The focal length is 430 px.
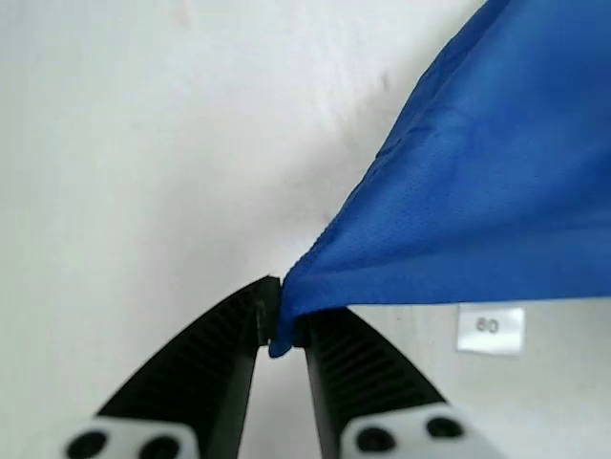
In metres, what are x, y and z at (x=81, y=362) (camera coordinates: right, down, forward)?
(-0.172, 0.102, 0.333)

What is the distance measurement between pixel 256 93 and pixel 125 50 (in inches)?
5.03

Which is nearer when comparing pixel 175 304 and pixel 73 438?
pixel 73 438

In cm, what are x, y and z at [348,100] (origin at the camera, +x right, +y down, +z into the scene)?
(2.5, -7.4, 24.8)

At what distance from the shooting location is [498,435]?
20.5cm

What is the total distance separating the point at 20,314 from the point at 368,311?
310 millimetres

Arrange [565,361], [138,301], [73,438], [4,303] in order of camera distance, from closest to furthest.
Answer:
[73,438], [565,361], [138,301], [4,303]

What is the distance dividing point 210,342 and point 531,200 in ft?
0.484

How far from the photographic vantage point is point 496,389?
0.677 ft

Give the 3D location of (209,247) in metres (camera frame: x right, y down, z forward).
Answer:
(-0.063, 0.012, 0.286)

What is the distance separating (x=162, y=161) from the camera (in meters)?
0.308

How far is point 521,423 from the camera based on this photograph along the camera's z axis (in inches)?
7.91

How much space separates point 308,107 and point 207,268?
122 millimetres

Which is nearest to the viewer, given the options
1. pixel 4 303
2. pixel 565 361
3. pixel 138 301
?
pixel 565 361

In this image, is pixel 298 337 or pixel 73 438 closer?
pixel 73 438

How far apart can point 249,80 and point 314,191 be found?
3.45 inches

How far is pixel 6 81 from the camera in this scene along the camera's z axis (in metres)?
0.395

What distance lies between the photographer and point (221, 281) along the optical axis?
28.0 cm

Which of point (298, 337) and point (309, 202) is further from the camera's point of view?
point (309, 202)

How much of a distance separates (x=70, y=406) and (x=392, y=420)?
0.341 meters

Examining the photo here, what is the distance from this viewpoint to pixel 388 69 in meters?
0.239

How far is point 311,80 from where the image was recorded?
25.9cm

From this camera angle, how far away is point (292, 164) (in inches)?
10.31
